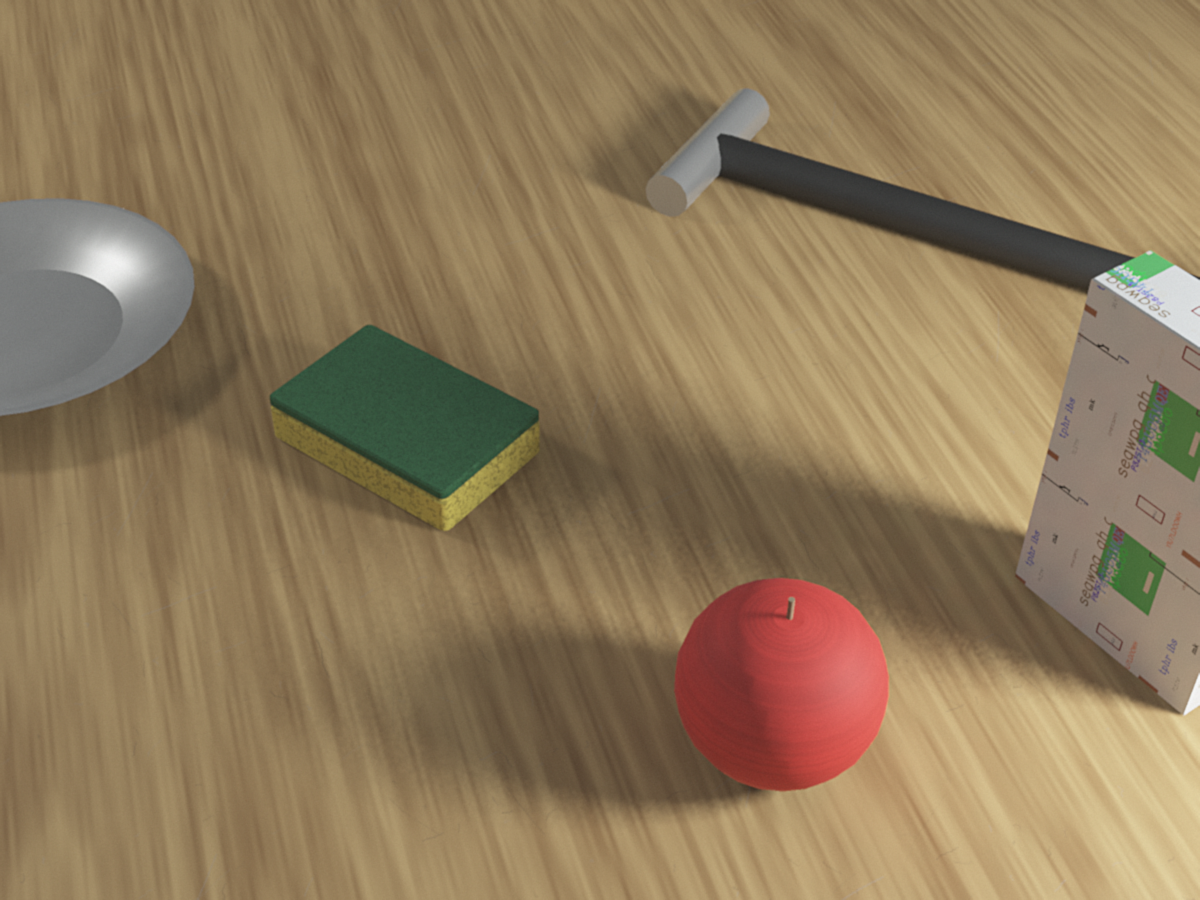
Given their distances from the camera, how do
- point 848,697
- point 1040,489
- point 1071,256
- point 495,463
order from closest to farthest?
point 848,697, point 1040,489, point 495,463, point 1071,256

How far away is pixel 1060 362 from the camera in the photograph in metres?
0.89

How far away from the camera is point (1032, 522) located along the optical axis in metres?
0.74

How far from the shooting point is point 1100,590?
0.73 meters

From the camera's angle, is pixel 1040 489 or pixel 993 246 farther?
pixel 993 246

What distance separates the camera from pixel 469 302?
3.008ft

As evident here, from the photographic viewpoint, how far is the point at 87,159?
3.330ft

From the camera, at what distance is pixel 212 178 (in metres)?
1.00

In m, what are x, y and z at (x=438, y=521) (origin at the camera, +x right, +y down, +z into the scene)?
(-0.074, 0.033, 0.783)

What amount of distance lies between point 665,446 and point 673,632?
0.396 ft

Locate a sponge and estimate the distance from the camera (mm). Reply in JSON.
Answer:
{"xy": [406, 425], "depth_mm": 802}

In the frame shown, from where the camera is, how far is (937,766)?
69.3cm

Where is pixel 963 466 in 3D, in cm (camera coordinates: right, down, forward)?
(17.6, 0.8, 82.6)

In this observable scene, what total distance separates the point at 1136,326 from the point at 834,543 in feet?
0.63

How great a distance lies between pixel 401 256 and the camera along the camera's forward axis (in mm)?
947

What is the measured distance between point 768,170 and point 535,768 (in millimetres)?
428

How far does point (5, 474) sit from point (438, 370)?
8.35 inches

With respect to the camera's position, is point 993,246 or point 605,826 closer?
point 605,826
